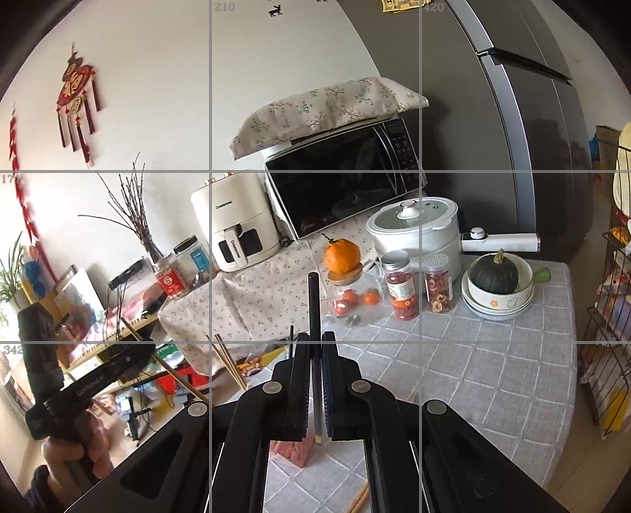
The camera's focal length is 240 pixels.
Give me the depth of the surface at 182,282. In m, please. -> 0.735
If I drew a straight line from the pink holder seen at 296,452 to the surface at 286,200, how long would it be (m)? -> 0.584
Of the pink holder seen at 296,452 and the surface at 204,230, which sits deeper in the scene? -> surface at 204,230
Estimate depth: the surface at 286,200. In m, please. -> 0.635
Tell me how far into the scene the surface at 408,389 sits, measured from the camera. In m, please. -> 0.365
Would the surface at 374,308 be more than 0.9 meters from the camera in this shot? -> no
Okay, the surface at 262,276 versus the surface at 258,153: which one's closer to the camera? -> surface at 262,276
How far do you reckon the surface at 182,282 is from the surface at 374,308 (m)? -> 0.617
